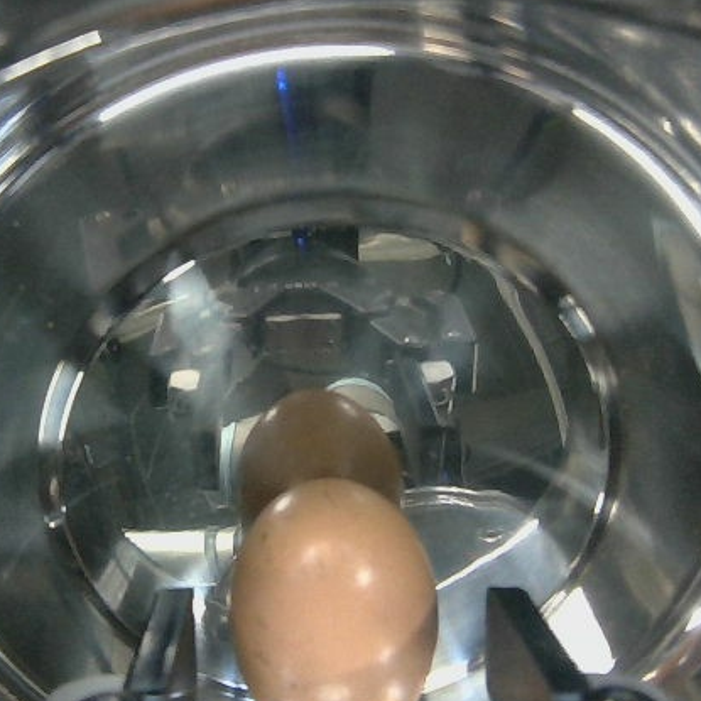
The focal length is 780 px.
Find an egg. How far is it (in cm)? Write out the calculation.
Location: (331, 603)
Edges: (230, 614), (436, 614)
Span in the image = 436 − 230 = 206 px
Real span ≈ 3.8 cm
Depth = focal length × real span / span in the image = 780 × 3.8 / 206 = 14.4 cm
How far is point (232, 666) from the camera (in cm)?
18.7
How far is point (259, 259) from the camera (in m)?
0.164
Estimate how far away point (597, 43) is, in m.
0.135
